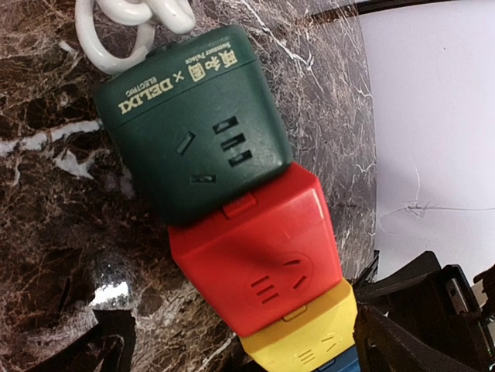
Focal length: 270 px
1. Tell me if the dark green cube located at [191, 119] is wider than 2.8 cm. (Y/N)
Y
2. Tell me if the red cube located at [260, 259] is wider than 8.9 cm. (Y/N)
N
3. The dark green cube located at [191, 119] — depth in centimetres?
8.0 cm
